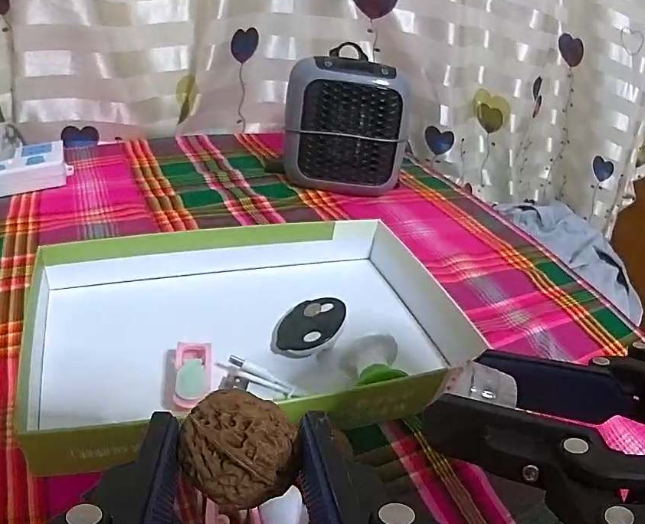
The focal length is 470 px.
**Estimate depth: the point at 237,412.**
roughly 0.109 meters

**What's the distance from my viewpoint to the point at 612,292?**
roughly 0.538 meters

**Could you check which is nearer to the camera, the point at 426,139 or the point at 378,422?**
the point at 378,422

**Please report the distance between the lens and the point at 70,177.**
roughly 0.433 meters

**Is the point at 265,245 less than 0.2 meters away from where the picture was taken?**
no

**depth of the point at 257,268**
roughly 0.330 meters

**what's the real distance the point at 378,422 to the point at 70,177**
roughly 0.391 meters

